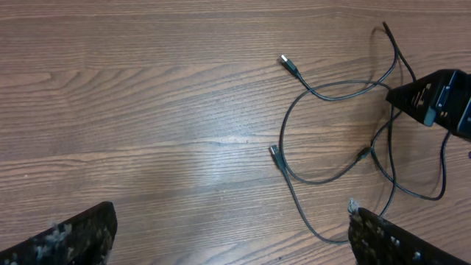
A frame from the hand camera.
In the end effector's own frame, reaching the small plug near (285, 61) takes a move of 0.08 metres right, 0.00 metres up and 0.35 metres forward.
